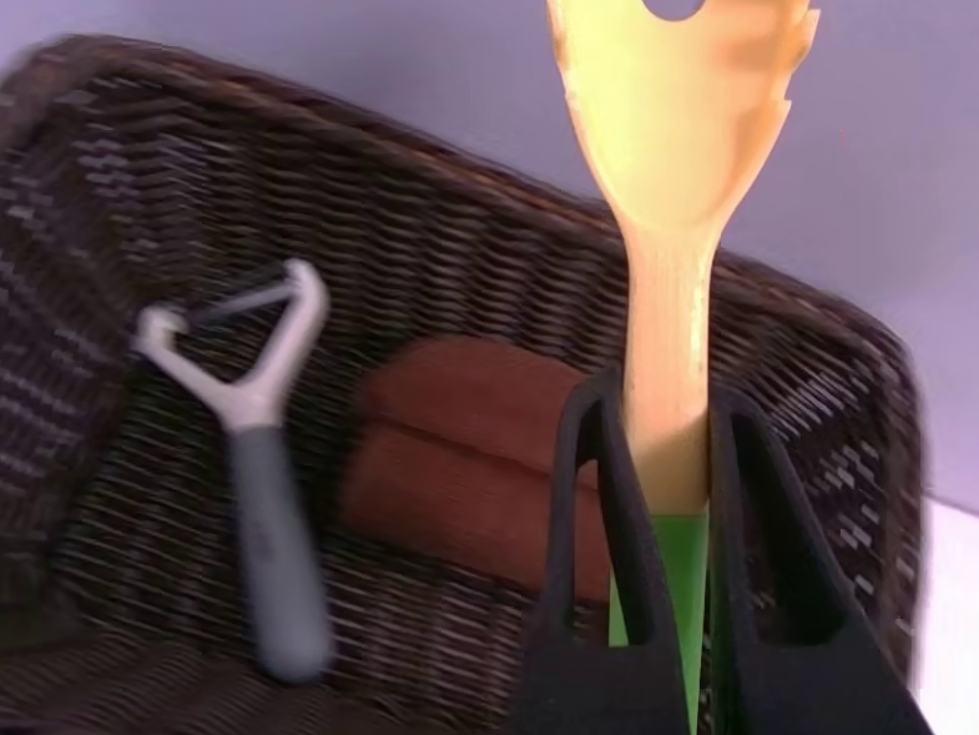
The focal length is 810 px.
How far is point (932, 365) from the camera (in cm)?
30.2
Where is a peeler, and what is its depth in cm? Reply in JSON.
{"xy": [260, 443], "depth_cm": 27.5}
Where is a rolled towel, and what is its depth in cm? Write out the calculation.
Pixel: (464, 456)
Edge pixels: (438, 557), (480, 339)
Size in pixels = √((480 - 438)² + (557 - 339)²) = 222 px
Physical size ≈ 7.1 cm
Distance = focal length · physical size / size in pixels = 810 · 7.1 / 222 = 25.9 cm
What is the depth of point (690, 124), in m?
0.120
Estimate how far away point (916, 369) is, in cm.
30.7
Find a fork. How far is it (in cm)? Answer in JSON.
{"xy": [677, 221], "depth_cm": 12.2}
